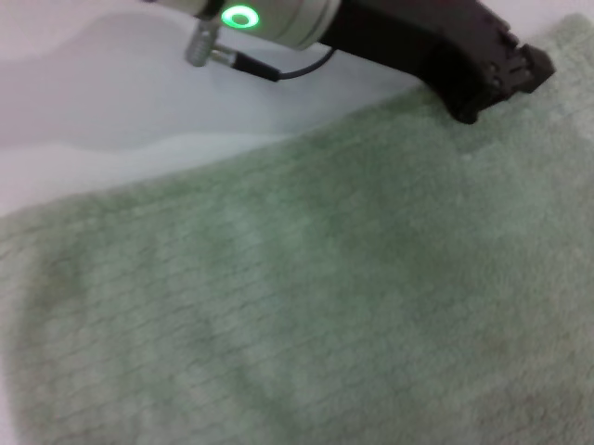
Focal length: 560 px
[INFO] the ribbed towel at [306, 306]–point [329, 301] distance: 0.01 meters
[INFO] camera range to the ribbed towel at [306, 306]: 0.27 meters
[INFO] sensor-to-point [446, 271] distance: 0.28 meters
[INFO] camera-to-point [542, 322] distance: 0.27 meters
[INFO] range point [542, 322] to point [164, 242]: 0.19 meters
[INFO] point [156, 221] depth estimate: 0.28 meters
